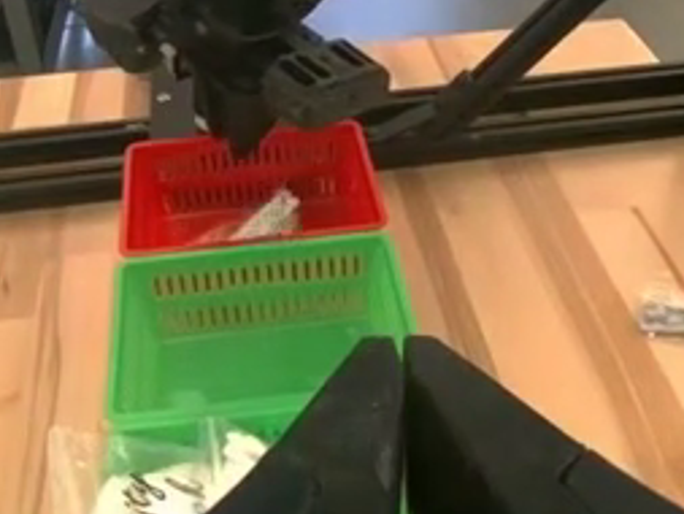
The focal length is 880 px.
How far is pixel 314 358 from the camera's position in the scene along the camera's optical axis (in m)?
0.498

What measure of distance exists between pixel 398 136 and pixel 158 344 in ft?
0.774

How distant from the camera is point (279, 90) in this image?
1.299 feet

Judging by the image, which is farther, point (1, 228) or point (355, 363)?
point (1, 228)

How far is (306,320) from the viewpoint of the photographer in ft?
1.689

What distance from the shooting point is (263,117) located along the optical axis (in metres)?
0.471

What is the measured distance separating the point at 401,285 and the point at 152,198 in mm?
195

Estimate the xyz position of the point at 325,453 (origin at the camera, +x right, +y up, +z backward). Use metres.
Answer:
(-0.001, -0.016, -0.073)

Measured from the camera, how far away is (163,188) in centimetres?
58.4

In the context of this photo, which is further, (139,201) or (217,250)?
(139,201)

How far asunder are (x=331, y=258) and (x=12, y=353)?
0.640 ft

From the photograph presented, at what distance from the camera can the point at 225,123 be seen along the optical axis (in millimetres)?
482

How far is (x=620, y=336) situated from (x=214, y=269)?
23.5 centimetres

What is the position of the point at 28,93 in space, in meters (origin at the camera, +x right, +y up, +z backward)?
(-0.265, 0.138, -0.730)

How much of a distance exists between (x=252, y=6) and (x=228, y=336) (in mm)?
195

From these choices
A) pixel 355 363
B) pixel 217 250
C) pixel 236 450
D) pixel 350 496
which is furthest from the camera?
pixel 217 250

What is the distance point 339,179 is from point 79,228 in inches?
7.07

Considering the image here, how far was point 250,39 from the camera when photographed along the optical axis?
0.417m

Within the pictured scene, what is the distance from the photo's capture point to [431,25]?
98.04 inches

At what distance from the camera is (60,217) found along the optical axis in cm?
60.3

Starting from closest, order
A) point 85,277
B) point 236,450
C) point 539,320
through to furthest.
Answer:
point 236,450 < point 539,320 < point 85,277

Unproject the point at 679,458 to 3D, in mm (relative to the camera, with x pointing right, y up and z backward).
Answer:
(169, -101, -445)

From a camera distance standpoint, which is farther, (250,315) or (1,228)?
(1,228)
